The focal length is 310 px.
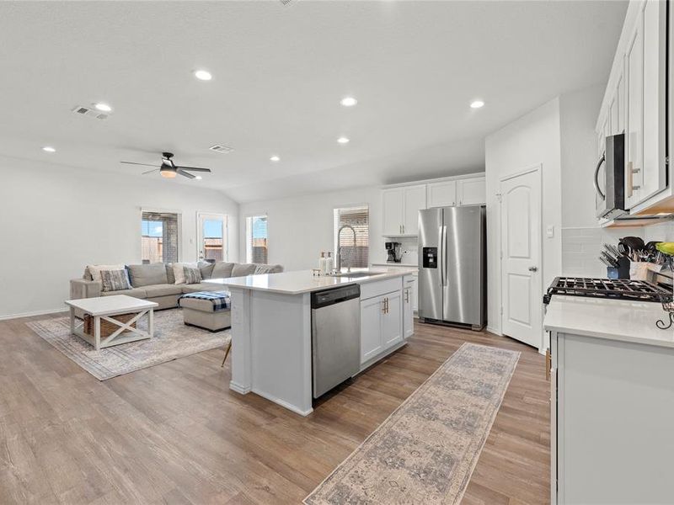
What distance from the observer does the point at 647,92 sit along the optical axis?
4.02 feet

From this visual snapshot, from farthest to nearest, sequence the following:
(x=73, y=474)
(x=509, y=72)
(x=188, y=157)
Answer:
1. (x=188, y=157)
2. (x=509, y=72)
3. (x=73, y=474)

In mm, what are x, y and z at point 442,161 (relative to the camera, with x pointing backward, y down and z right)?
(-5107, -1504, 1745)

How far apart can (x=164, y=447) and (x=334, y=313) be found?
1388mm

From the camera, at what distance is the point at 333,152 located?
5098 millimetres

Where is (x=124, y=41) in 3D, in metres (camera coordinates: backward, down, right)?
(-2.28, -1.54, -1.55)

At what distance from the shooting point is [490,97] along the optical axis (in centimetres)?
319

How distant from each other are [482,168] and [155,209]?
6.78 m

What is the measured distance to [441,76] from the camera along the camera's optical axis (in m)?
2.77

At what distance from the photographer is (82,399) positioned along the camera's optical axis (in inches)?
99.3

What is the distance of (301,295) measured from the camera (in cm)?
224

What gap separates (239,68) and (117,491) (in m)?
2.97

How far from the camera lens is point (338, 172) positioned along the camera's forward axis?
6129mm

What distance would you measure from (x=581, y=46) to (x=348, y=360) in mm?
3112

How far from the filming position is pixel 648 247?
7.37 feet

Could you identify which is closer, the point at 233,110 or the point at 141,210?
the point at 233,110

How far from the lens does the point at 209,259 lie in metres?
7.92

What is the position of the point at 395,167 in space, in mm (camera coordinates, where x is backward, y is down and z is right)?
(-5552, -1514, 1052)

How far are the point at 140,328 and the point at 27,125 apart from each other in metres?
2.91

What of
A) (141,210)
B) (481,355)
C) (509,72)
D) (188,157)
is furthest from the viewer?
(141,210)

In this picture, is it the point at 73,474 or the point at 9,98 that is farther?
the point at 9,98

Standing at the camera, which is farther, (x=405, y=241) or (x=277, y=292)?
(x=405, y=241)

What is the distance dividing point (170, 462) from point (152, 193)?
659 centimetres
